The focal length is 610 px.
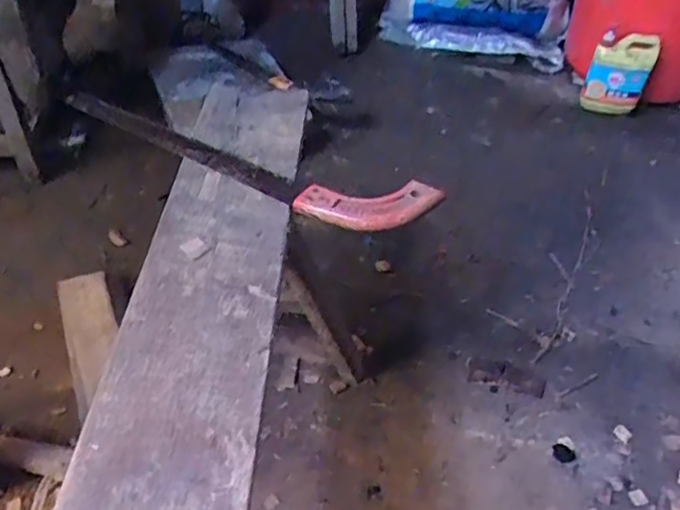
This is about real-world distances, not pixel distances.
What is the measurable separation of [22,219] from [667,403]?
139.3 centimetres

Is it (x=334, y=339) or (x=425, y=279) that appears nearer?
(x=334, y=339)

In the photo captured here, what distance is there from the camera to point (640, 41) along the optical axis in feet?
4.90

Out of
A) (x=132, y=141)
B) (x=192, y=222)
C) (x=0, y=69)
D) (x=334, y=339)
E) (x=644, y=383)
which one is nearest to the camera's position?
(x=192, y=222)

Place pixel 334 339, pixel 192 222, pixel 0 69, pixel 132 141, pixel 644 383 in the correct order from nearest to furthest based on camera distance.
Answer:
pixel 192 222 → pixel 334 339 → pixel 644 383 → pixel 0 69 → pixel 132 141

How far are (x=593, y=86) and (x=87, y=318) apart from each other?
133.1 cm

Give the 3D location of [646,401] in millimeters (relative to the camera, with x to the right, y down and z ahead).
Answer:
(529, 252, 1044)

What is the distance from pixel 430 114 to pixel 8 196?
3.453 feet

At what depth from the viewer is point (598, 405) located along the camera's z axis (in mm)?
1028

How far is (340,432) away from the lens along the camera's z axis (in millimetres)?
983

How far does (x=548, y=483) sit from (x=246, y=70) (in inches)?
44.79

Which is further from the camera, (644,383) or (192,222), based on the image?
(644,383)

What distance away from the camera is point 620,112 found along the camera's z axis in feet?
5.33

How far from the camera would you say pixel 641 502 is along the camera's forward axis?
91.4cm

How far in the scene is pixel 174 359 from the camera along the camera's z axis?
0.51 m

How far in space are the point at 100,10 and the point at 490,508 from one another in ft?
5.14

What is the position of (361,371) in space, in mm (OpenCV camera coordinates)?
(37, 202, 1049)

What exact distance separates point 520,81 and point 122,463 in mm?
1708

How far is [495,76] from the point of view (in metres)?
1.80

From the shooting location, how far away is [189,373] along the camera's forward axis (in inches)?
19.87

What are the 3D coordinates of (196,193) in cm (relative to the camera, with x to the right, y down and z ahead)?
(-15.7, -6.8, 66.3)

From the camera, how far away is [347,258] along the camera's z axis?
1.20 m
